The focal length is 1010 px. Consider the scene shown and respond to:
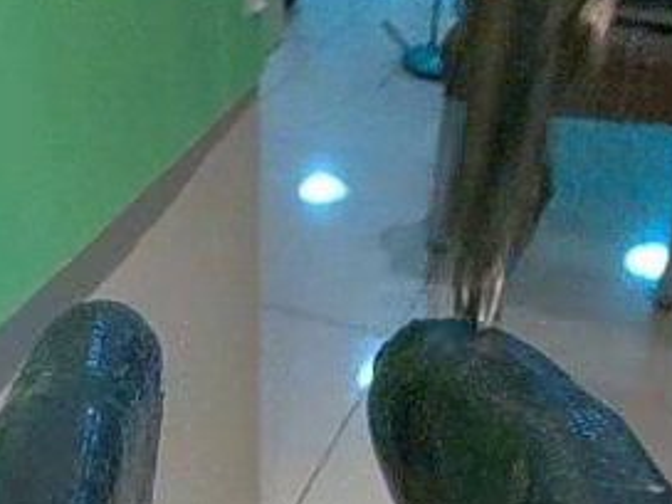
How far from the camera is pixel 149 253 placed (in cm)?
65.8

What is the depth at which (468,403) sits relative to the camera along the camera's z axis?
0.09 meters

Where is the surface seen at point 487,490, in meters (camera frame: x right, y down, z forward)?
(0.011, 0.018, 0.079)

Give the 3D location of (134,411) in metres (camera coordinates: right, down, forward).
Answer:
(-0.017, 0.014, 0.083)

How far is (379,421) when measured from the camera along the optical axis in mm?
102

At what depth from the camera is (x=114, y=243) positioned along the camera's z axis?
1.987 feet

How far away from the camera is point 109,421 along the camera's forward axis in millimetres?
77

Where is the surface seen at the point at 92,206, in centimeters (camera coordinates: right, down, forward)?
(-13.8, -2.5, 55.7)

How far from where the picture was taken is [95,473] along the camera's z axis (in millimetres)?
70

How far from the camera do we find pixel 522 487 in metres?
0.07

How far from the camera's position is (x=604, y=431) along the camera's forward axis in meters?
0.08

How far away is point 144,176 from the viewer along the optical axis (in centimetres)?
61.1
